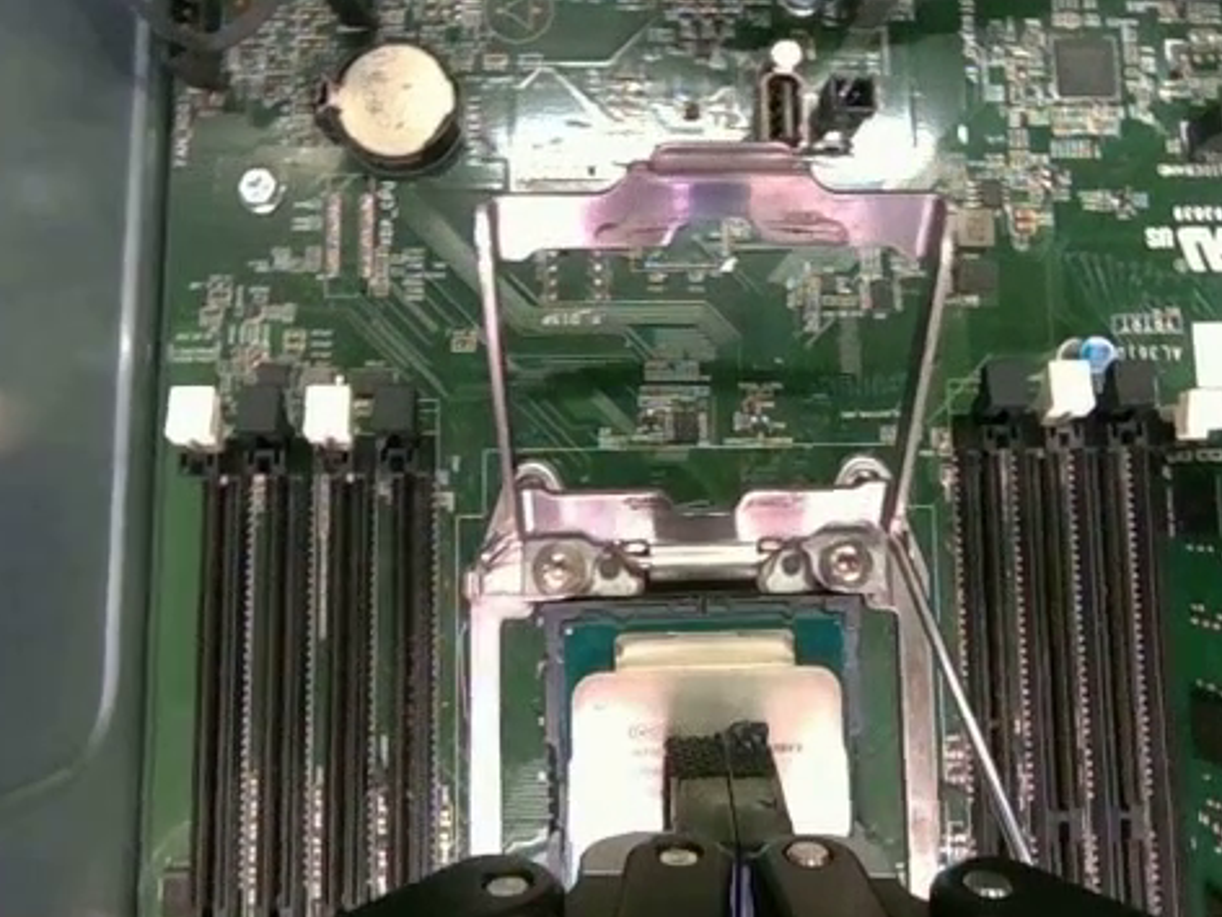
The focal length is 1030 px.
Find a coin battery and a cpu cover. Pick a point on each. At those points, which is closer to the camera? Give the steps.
Coin battery: at (387, 99), depth ≈ 17.4 cm
Cpu cover: at (718, 205), depth ≈ 13.2 cm
Comparison: 13.2 < 17.4
Answer: cpu cover
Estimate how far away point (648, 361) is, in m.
0.17
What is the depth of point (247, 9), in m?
0.18
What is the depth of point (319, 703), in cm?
16.5
